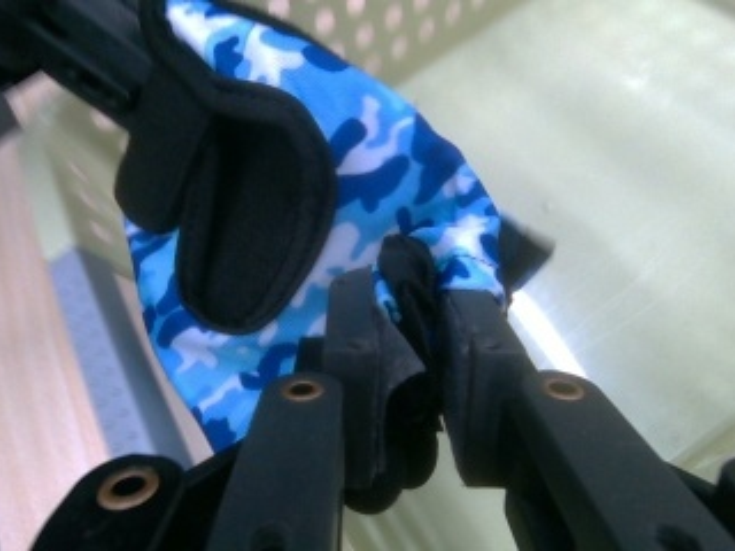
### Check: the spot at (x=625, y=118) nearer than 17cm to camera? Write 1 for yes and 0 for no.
0

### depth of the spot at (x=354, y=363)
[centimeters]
~7.0cm

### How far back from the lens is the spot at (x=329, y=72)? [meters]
~0.086m

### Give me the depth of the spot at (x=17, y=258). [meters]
~0.252m

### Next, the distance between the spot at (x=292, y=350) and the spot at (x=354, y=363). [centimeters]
~3.0cm

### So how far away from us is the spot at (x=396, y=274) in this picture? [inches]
~3.5in

